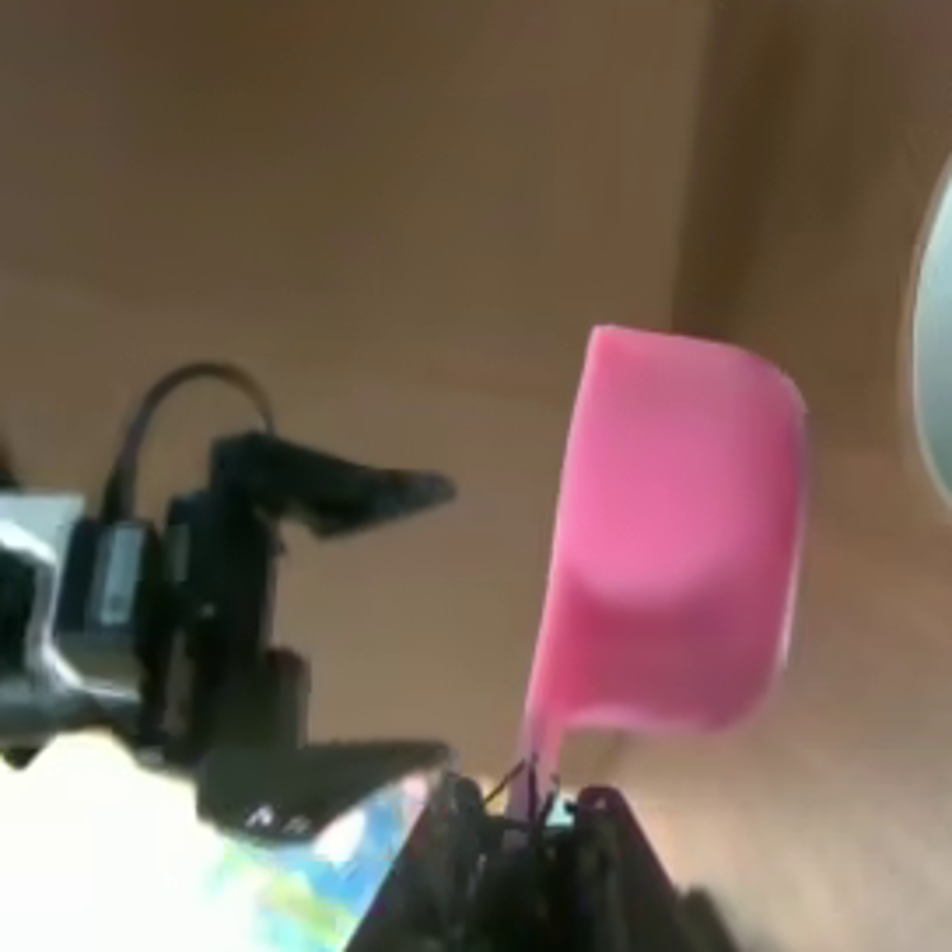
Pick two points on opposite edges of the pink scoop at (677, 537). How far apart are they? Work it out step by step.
Real span ≈ 3.9 cm
Edges: (648, 728), (708, 344)
Span in pixels = √((708 − 648)² + (728 − 344)²) = 389 px
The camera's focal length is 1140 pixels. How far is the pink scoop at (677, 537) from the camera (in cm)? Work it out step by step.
Depth = focal length × real span / span in pixels = 1140 × 3.9 / 389 = 11.4 cm
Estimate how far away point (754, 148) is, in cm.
86.3
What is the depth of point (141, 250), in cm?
105.2
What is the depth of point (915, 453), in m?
0.525
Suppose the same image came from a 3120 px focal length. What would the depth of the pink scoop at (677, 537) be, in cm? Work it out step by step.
Depth = focal length × real span / span in pixels = 3120 × 3.9 / 389 = 31.3 cm
